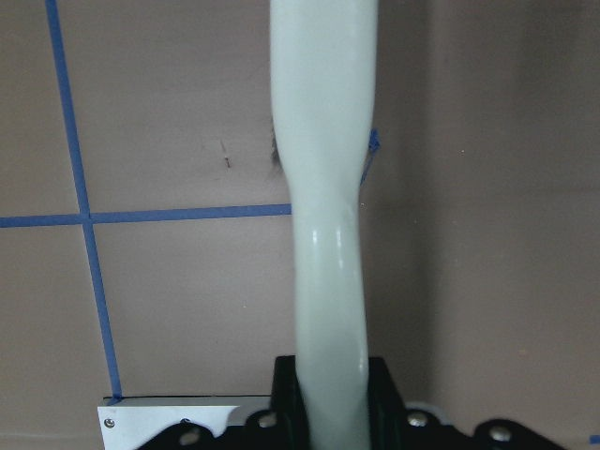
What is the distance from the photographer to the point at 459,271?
0.397 metres

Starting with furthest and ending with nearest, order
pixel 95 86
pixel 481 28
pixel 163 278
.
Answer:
pixel 163 278
pixel 95 86
pixel 481 28

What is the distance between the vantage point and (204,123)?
38.3 cm

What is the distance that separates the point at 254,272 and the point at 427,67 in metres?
0.236

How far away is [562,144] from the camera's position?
366 mm

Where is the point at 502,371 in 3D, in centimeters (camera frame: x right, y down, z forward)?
(19.2, 13.9, 41.7)

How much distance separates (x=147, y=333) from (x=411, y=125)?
1.048 feet

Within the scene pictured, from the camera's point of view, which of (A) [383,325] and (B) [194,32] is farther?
(A) [383,325]

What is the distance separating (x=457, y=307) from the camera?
1.329 feet

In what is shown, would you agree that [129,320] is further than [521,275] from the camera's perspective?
Yes

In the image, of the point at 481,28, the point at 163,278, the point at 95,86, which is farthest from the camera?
the point at 163,278

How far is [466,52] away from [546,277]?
0.210m

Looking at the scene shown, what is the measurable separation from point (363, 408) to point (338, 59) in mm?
115

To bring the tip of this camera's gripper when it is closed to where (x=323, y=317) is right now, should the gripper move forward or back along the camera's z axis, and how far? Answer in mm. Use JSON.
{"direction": "back", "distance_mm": 20}

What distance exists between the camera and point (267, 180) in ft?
1.282

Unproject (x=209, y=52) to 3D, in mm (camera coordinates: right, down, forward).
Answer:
(-79, -148, 369)

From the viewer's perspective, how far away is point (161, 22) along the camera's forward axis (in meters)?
0.366

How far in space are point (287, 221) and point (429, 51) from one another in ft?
0.616

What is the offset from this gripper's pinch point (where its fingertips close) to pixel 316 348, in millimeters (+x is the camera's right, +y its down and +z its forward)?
(-8, -18, -20)

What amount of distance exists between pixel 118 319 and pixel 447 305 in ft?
1.048

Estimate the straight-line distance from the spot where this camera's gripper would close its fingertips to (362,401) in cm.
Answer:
2.2

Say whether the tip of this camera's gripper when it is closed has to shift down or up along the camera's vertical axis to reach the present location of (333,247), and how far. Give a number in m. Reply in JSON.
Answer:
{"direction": "up", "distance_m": 0.051}

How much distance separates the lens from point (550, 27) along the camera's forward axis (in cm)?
34.7

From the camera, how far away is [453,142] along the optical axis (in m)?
0.372

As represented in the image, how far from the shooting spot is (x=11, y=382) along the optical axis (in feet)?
1.497

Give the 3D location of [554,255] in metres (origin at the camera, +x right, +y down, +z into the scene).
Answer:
(0.224, 0.026, 0.387)

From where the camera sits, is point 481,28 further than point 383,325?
No
